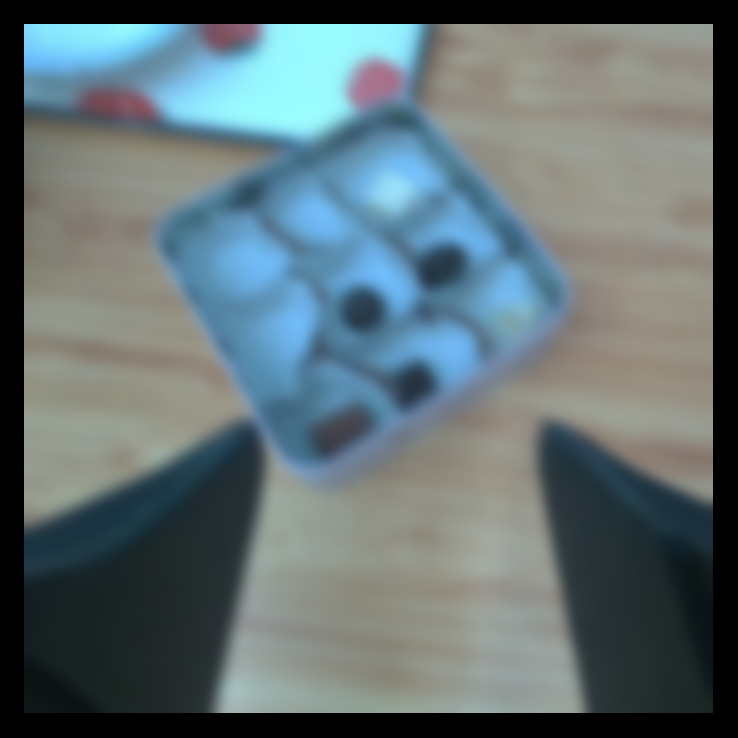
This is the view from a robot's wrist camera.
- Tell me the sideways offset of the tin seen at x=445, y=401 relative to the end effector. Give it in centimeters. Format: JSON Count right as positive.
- {"right_cm": 2.3}
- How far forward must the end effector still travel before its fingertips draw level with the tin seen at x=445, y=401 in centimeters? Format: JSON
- {"value_cm": 11.5}
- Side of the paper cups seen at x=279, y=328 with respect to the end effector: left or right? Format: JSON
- {"value": "left"}
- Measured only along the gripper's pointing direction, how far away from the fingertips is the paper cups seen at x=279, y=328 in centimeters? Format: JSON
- {"value_cm": 17.7}
